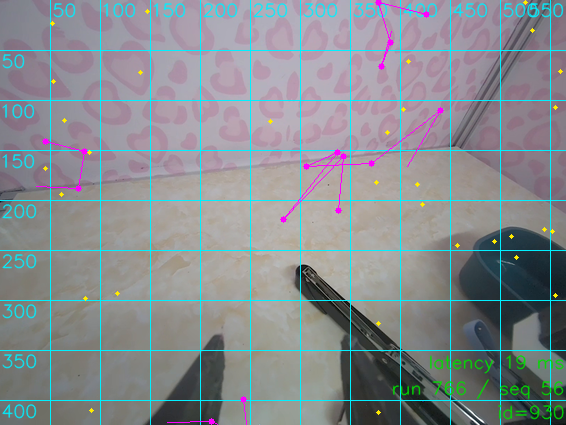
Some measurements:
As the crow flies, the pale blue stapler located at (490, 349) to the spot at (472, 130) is 703 millimetres.
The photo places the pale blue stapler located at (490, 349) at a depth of 290 millimetres.
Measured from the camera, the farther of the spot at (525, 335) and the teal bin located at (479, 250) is the teal bin located at (479, 250).
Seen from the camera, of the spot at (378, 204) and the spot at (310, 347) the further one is the spot at (378, 204).
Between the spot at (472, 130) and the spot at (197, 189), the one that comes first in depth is the spot at (197, 189).
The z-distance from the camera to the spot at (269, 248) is 394 millimetres.
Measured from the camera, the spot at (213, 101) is 480 millimetres away.
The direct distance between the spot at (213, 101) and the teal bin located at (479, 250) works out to 527 millimetres.
